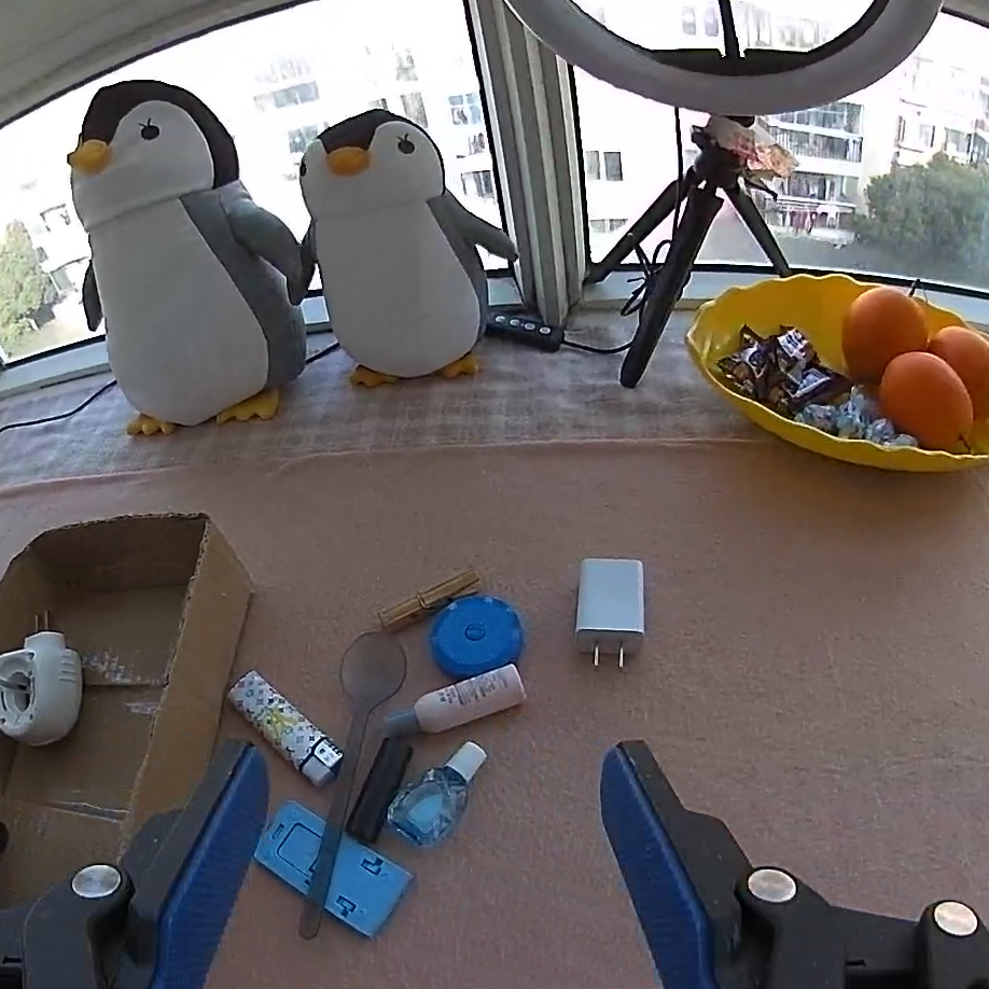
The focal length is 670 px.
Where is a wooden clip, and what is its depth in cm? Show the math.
Location: (429, 596)
Edge pixels: (379, 626), (478, 575)
Size in the image = √((478 − 379)² + (626 − 575)²) = 111 px
Physical size ≈ 6.2 cm
Distance = focal length × physical size ÷ size in the image = 670 × 6.2 ÷ 111 = 37.4 cm
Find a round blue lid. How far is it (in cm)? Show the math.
Location: (475, 635)
Edge pixels: (429, 650), (520, 619)
Size in the image = √((520 − 429)² + (650 − 619)²) = 96 px
Physical size ≈ 5.0 cm
Distance = focal length × physical size ÷ size in the image = 670 × 5.0 ÷ 96 = 34.9 cm
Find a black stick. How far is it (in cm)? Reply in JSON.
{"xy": [376, 789], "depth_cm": 30.8}
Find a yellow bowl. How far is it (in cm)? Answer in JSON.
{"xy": [957, 450], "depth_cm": 34.1}
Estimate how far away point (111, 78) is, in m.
0.40
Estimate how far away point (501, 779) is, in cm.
31.2
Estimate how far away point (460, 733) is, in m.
0.33
